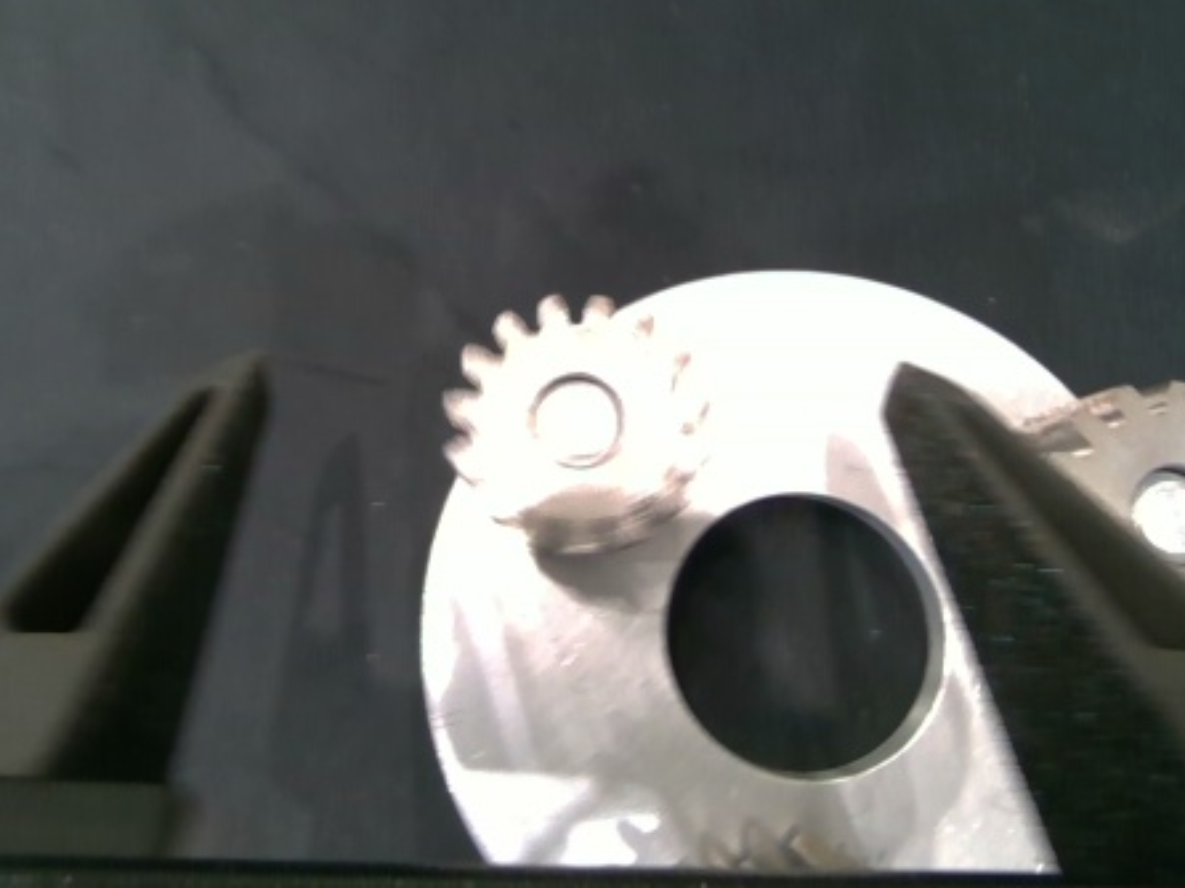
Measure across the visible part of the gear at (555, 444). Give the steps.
Physical size: about 3.8 cm
Edge pixels: (489, 506), (663, 345)
Size in pixels = sqrt((663 - 489)^2 + (506 - 345)^2) = 237 px
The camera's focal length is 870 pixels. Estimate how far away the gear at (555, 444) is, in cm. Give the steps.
Depth = focal length * physical size / size in pixels = 870 * 3.8 / 237 = 13.9 cm
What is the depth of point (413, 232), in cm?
18.1
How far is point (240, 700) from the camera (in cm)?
16.4
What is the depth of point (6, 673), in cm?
7.2
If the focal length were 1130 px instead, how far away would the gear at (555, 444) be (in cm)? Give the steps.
Depth = focal length * physical size / size in pixels = 1130 * 3.8 / 237 = 18.1 cm
